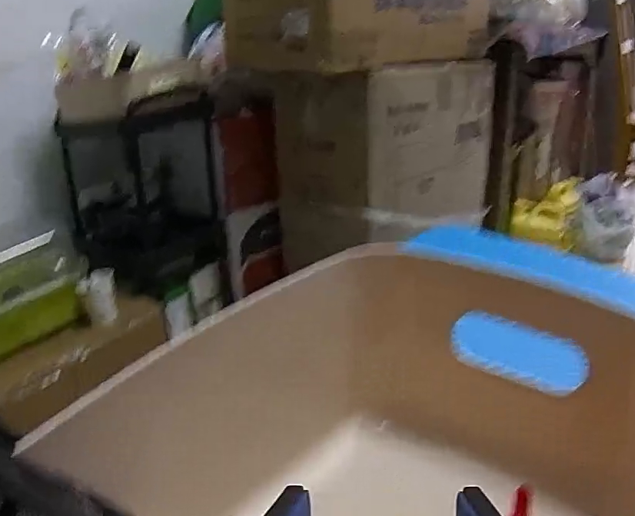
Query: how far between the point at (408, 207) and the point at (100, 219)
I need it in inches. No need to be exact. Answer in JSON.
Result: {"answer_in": 25}
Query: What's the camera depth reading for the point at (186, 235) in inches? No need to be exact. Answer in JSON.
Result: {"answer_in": 44}
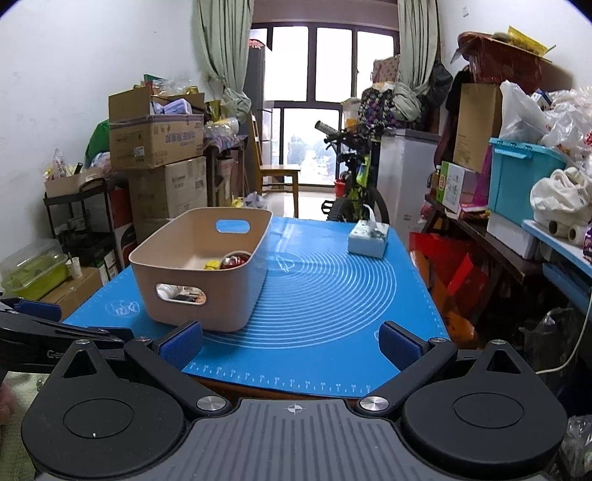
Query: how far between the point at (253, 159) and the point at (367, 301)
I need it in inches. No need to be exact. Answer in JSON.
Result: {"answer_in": 80}
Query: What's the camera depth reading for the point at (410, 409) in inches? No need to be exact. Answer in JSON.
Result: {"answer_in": 2}
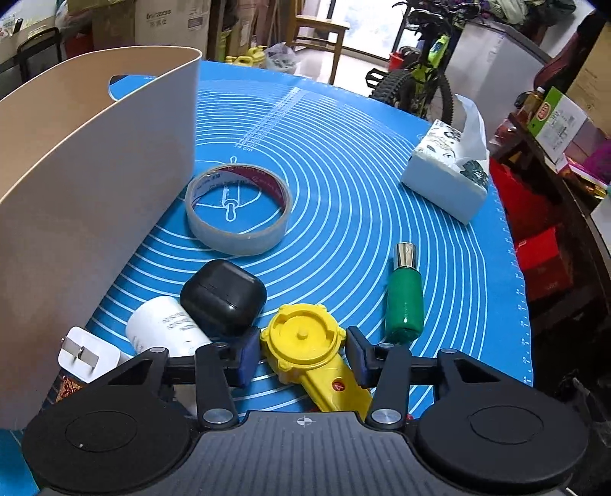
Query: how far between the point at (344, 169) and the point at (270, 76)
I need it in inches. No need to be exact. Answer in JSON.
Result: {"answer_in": 11}
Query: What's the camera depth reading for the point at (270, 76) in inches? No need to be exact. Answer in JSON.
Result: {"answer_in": 16}
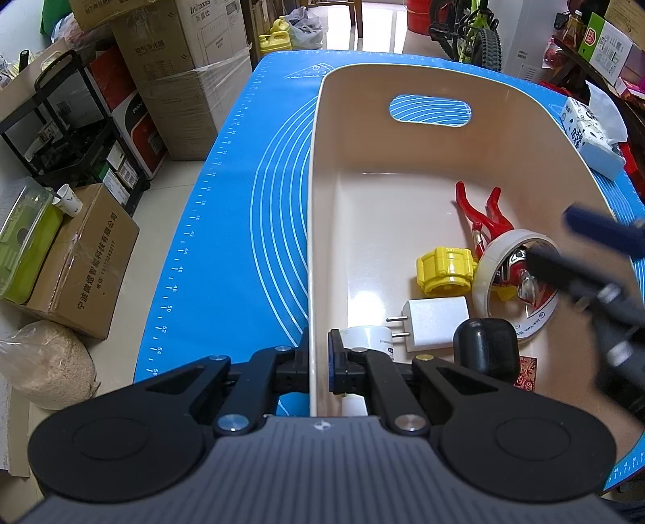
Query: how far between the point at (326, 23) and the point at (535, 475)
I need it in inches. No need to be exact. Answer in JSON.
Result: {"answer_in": 93}
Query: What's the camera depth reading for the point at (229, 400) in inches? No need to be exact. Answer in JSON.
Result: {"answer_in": 3}
